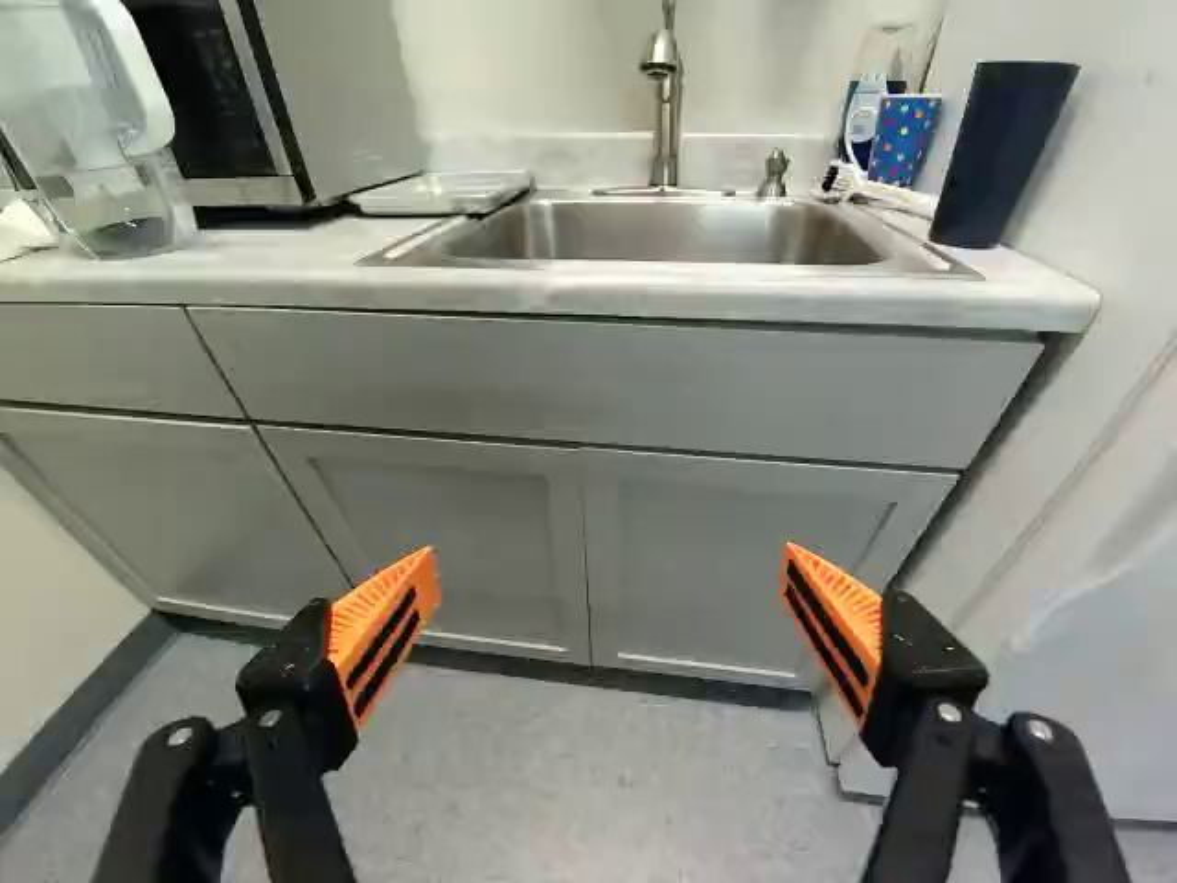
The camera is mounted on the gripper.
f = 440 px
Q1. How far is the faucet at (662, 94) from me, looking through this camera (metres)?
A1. 0.686 metres

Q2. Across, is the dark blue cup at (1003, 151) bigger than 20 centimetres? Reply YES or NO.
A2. NO

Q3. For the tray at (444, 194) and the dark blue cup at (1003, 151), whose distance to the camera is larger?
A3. the tray

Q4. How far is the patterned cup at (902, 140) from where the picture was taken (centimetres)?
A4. 65.6 centimetres

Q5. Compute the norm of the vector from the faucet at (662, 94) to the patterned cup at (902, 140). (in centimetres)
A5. 37.4 centimetres

